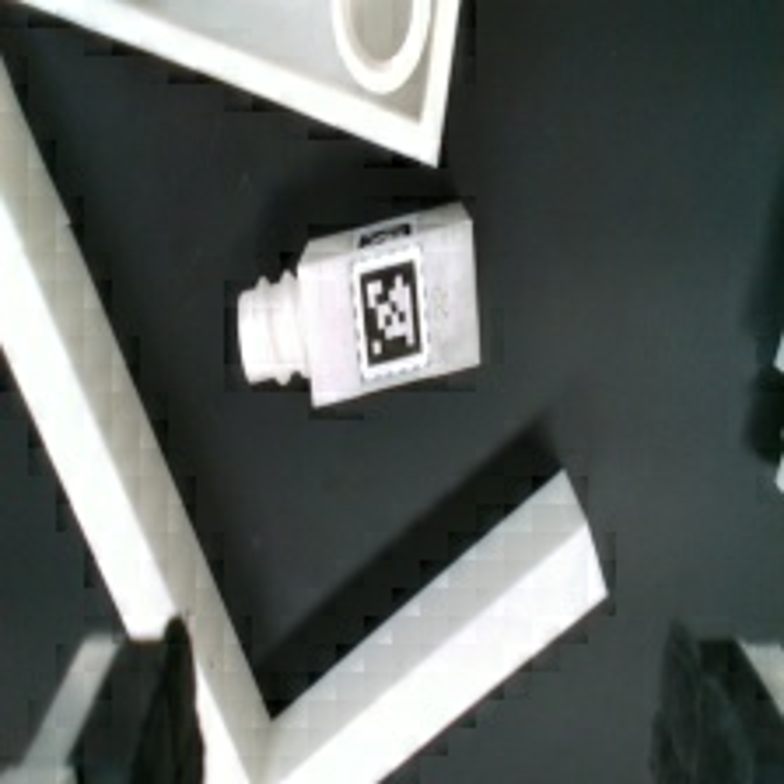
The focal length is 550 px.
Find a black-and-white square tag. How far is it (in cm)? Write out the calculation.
Location: (390, 313)
Opposite edges: (359, 315), (425, 309)
Size in the image = √((425 - 359)² + (315 - 309)²) = 66 px
Actual size ≈ 2.4 cm
Distance = focal length × actual size / size in the image = 550 × 2.4 / 66 = 20.0 cm
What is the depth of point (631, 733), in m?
0.27
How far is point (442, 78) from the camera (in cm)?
18.0
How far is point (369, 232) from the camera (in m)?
0.21
